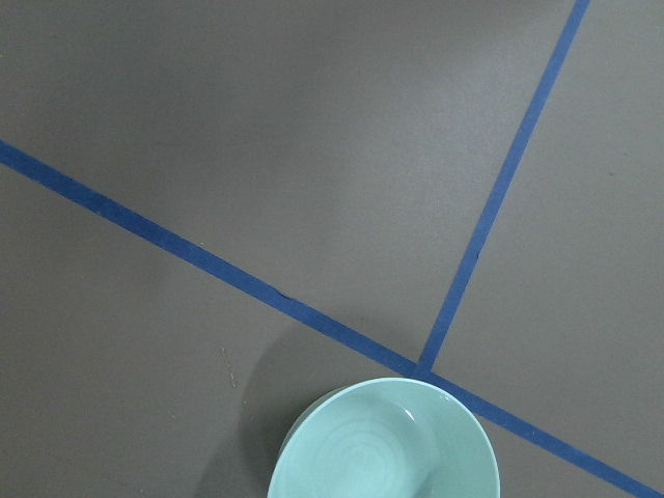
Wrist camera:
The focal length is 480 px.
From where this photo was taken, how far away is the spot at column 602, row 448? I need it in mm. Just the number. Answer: 316
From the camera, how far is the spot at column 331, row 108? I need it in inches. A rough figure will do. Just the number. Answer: 11
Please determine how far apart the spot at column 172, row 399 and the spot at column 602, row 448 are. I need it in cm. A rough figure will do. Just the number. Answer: 27
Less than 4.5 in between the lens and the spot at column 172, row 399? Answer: No.
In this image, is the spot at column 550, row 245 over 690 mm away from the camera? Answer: No.
